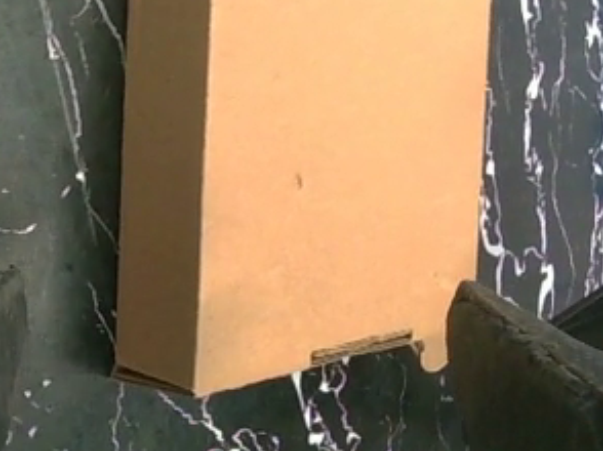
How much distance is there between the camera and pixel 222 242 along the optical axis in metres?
0.179

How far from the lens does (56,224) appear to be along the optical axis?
18.0 cm

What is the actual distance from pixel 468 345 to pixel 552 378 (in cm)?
3.6

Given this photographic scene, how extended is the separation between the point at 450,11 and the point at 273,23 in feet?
0.275

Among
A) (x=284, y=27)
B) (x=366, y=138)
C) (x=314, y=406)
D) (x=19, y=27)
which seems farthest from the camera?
(x=314, y=406)

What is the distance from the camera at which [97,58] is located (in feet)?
0.607

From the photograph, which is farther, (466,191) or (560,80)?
(560,80)

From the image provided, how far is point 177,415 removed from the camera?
0.710 feet

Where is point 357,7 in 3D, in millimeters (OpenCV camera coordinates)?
(15, -57, 210)

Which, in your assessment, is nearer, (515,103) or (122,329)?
(122,329)

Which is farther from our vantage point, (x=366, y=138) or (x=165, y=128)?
(x=366, y=138)

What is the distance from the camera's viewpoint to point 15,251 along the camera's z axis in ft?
0.565

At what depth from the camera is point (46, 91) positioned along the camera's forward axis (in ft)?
0.574

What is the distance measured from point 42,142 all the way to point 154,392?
0.073 metres

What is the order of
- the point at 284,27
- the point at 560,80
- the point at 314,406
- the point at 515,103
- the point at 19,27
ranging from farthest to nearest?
1. the point at 560,80
2. the point at 515,103
3. the point at 314,406
4. the point at 284,27
5. the point at 19,27

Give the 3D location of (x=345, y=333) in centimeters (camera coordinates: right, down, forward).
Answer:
(1.1, 2.9, 21.8)

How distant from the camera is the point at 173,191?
18.0cm

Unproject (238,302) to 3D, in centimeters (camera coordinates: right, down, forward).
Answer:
(-1.5, 1.8, 18.5)

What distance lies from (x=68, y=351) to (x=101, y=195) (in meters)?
0.037

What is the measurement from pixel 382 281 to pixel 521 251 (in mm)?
177

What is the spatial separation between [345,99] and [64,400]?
10.2cm

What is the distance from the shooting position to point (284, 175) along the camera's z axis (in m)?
0.193

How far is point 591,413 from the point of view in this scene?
0.296 feet
